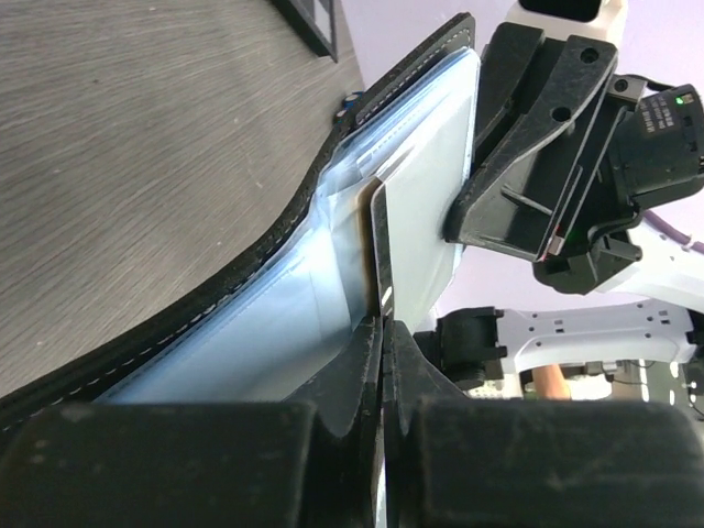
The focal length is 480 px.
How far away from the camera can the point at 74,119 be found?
24.0 cm

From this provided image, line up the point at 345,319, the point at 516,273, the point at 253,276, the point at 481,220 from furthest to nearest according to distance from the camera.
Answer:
the point at 516,273, the point at 481,220, the point at 345,319, the point at 253,276

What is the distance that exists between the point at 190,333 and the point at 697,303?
43.9 centimetres

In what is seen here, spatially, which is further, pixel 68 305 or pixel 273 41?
pixel 273 41

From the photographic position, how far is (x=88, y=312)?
0.233 meters

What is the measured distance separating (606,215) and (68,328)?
317mm

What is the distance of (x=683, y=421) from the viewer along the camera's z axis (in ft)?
0.104

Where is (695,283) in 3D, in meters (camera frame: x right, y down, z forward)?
(0.279, 0.016, 0.362)

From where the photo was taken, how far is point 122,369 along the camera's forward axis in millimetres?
90

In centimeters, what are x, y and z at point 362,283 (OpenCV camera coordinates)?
(0.3, 0.5, 13.6)

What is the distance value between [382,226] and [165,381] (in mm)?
66

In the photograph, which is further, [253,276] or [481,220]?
[481,220]

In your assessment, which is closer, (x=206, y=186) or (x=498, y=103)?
(x=498, y=103)

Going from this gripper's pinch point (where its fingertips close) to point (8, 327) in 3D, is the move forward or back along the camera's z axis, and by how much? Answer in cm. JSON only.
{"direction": "forward", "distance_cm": 5.0}

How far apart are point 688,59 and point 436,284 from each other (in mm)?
655

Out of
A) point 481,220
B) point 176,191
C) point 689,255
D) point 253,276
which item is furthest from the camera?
point 689,255

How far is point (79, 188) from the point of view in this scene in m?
0.237

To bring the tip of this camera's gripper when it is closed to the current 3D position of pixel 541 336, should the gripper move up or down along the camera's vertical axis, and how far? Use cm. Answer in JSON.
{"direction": "down", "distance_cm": 6.0}

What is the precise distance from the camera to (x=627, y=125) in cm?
26.5

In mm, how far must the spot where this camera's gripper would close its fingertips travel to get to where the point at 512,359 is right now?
400

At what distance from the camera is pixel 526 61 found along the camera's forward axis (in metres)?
0.205

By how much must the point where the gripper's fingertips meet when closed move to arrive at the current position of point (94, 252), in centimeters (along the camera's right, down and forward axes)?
(-13.3, -2.4, 9.1)

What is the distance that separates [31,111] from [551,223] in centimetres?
23.8

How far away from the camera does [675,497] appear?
2.8cm

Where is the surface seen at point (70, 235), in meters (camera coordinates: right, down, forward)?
(-0.130, -0.013, 0.230)

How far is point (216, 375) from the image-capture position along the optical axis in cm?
10.4
